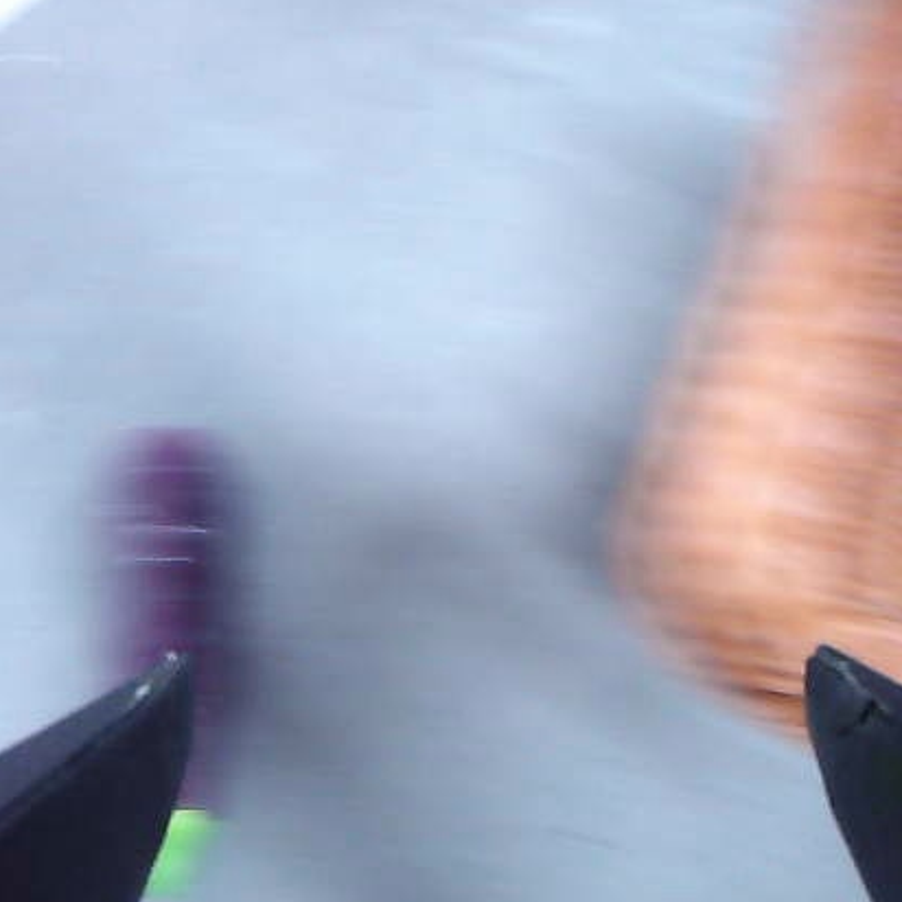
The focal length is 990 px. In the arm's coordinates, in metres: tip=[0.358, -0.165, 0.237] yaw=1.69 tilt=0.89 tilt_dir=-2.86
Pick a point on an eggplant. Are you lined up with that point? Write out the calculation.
Eggplant: at (176, 581)
Going straight down, the gripper lands at: (636, 899)
Error right in the picture ≈ -0.154 m
Error up in the picture ≈ 0.104 m
Picture right, in the arm's axes = (cos(yaw), sin(yaw)) = (cos(1.69), sin(1.69)) = (-0.119, 0.993)
Picture up, in the arm's axes = (-sin(yaw), cos(yaw)) = (-0.993, -0.119)
Move = error right × picture right + error up × picture up = -0.154 × (-0.119, 0.993) + 0.104 × (-0.993, -0.119) = (-0.085, -0.165) m
Goal = tip + move = (0.358, -0.165) + (-0.085, -0.165) = (0.273, -0.330) m
Length of the move = √((-0.085)² + (-0.165)²) = 0.186 m
Lined up (within 0.02 m)? 0.186 ≥ 0.02, so no
